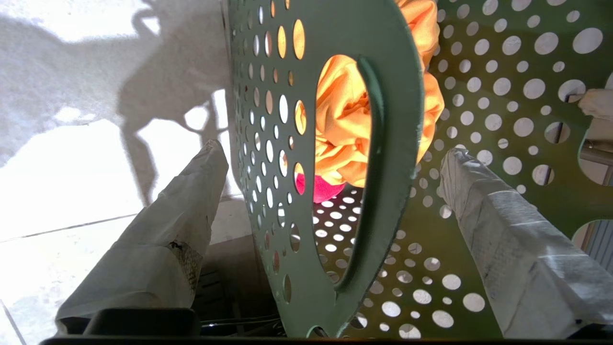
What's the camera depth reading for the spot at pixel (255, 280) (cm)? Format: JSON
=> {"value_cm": 51.9}
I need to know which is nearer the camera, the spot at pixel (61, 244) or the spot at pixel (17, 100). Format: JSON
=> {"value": "spot at pixel (17, 100)"}
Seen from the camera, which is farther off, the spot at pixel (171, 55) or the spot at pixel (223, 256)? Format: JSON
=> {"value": "spot at pixel (223, 256)"}
